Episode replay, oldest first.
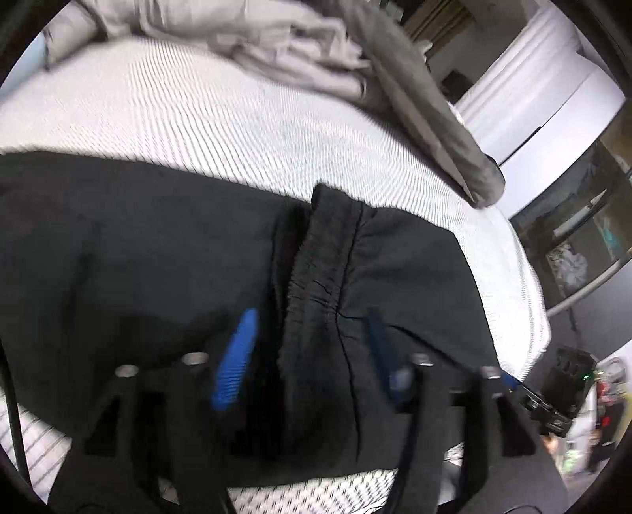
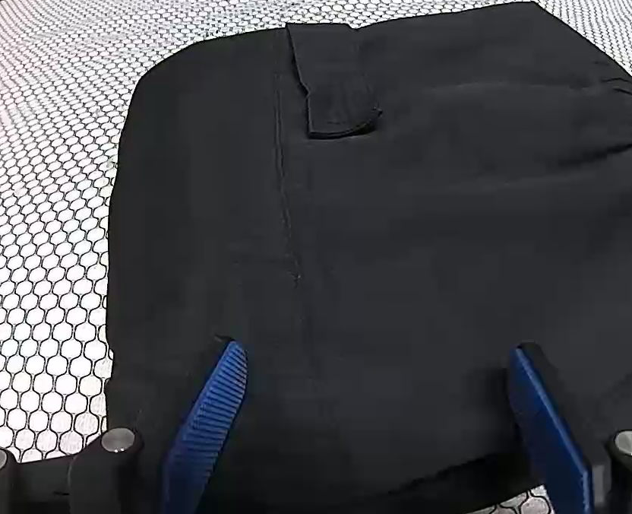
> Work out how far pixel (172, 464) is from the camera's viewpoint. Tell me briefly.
3.0 inches from the camera.
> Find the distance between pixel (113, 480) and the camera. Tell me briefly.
Close to 2.6 inches.
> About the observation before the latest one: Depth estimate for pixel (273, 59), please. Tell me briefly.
16.3 inches.
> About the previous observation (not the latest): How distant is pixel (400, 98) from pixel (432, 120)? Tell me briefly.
About 4.0 inches.
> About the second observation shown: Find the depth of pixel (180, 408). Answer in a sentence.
I'd estimate 3.5 inches.
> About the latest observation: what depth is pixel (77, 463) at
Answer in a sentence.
Its depth is about 2.7 inches.
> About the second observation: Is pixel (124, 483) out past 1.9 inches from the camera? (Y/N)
Y
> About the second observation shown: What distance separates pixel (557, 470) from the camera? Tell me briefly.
Maybe 2.9 inches.
